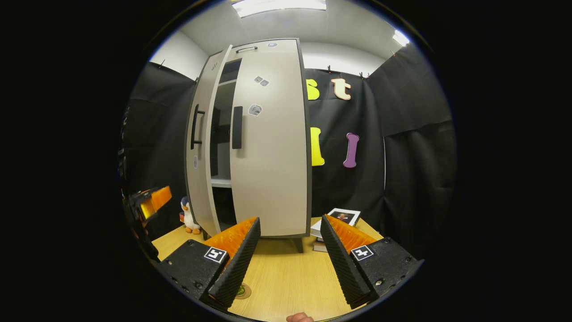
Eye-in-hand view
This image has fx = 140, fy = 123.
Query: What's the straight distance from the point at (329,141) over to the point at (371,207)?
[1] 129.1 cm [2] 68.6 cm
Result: [2] 68.6 cm
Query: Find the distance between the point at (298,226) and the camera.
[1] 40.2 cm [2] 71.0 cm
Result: [1] 40.2 cm
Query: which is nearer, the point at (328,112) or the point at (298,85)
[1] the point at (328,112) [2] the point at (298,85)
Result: [2] the point at (298,85)
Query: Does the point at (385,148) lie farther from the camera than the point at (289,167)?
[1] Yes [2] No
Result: [1] Yes
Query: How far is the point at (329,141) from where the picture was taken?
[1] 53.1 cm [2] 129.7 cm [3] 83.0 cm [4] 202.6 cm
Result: [3] 83.0 cm
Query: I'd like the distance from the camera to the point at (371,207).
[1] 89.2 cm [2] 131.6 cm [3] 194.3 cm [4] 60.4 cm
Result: [1] 89.2 cm
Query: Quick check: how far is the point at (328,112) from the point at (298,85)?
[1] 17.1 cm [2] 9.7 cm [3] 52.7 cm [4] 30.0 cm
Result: [3] 52.7 cm
